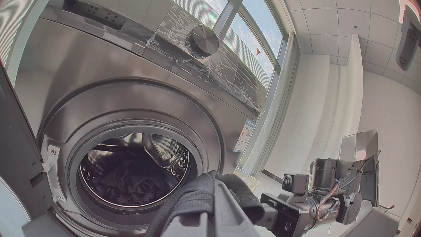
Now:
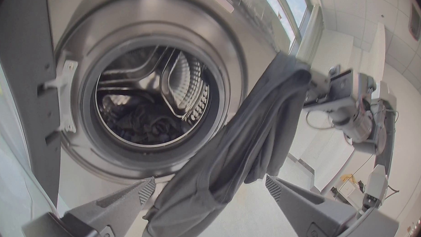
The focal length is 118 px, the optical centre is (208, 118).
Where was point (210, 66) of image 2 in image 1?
[184, 141]
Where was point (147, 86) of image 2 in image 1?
[130, 143]
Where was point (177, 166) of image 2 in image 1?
hidden
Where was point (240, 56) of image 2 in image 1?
[213, 125]
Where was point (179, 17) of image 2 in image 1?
[147, 102]
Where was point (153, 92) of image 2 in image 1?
[137, 146]
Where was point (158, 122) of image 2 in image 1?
[142, 182]
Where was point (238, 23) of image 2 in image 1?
[208, 96]
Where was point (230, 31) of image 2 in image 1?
[200, 106]
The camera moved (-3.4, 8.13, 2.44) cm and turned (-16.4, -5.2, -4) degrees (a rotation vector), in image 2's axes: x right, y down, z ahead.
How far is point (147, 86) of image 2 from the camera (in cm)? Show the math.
Same point in image 1: (130, 143)
Lens distortion: too large to triangulate
Depth by eye ~ 43.8 cm
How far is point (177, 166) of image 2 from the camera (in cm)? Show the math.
Same point in image 1: hidden, so can't triangulate
Depth by eye ~ 34.0 cm
